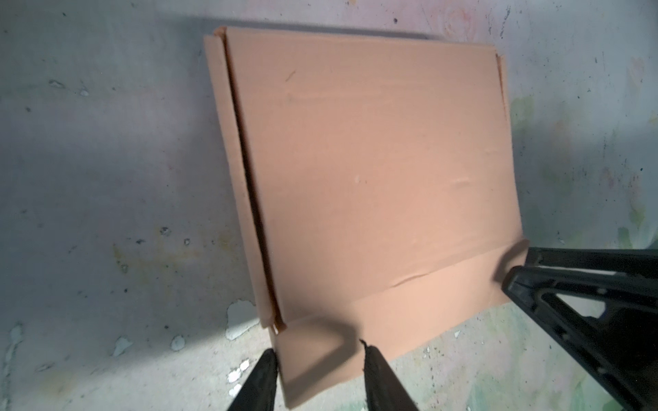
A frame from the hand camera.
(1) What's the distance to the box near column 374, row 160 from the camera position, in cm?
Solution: Roughly 9.8 cm.
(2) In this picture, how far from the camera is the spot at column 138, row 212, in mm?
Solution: Approximately 109 mm.
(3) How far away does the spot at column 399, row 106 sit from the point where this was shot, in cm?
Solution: Around 10.5 cm.
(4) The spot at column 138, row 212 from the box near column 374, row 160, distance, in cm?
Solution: About 11.2 cm, straight-line.
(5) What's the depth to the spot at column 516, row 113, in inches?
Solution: Estimated at 7.9 in.
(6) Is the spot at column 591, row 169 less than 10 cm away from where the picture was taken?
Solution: Nope
